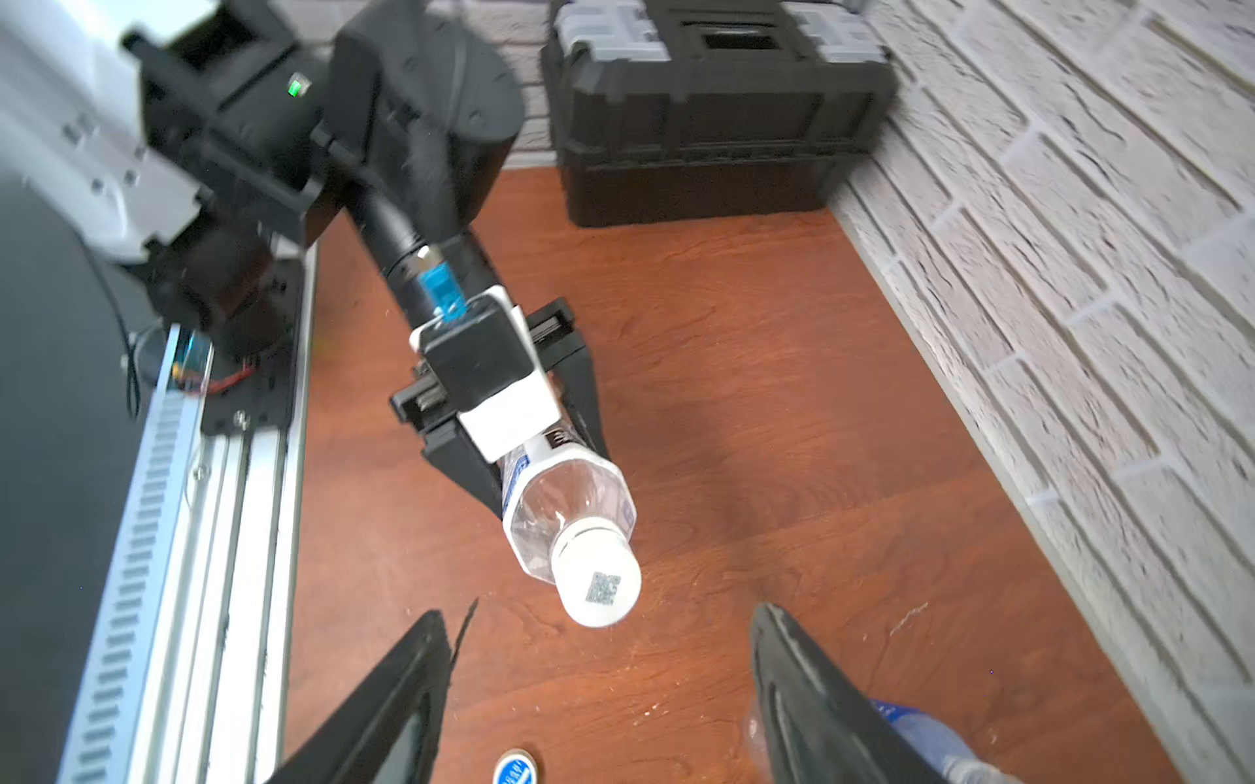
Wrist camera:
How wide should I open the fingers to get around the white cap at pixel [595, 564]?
Measured across, the white cap at pixel [595, 564] comes to 2.9 cm.
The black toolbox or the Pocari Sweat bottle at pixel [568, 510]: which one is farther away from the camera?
Comparing the Pocari Sweat bottle at pixel [568, 510] and the black toolbox, the more distant object is the black toolbox.
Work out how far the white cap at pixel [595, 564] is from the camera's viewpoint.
From the lens, the white cap at pixel [595, 564] is about 15.1 cm away.
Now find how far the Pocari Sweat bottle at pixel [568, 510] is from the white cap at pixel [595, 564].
The vector from the white cap at pixel [595, 564] to the Pocari Sweat bottle at pixel [568, 510] has a length of 2.4 cm.
